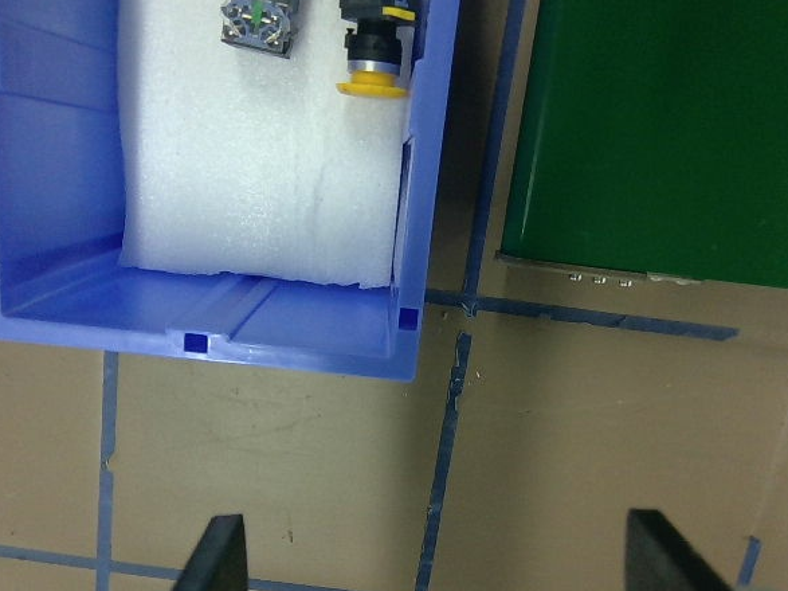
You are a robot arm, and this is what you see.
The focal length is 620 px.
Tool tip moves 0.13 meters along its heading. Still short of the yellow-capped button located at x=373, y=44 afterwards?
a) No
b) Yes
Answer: b)
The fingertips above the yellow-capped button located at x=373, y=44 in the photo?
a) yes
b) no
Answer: b)
